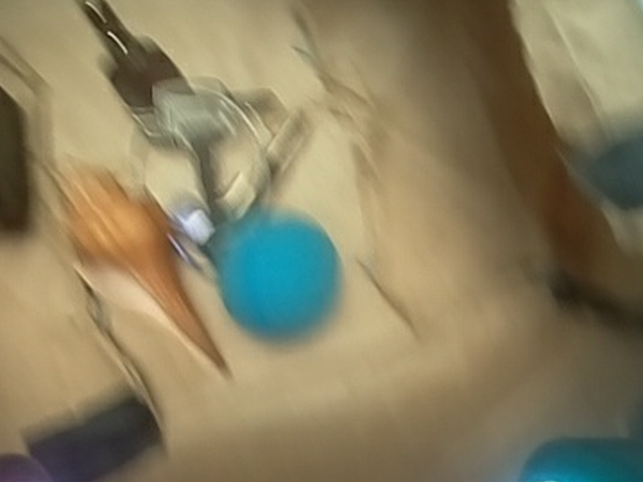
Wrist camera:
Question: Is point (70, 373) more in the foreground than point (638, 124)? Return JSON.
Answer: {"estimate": false}

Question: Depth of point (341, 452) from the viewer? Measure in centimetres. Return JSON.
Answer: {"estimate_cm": 22.1}

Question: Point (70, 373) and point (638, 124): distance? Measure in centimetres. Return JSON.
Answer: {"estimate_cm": 19.6}

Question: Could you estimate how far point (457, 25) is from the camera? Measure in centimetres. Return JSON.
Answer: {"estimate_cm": 23.5}

